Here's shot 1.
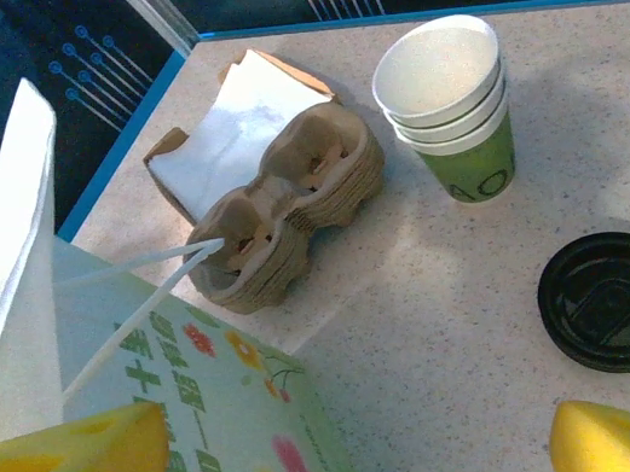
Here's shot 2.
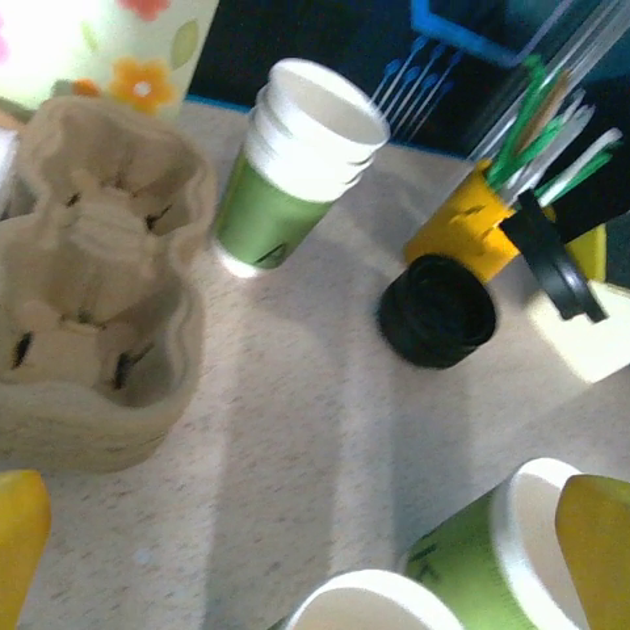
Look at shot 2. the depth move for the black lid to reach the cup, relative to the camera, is farther
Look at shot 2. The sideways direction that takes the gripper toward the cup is right.
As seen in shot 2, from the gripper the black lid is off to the right.
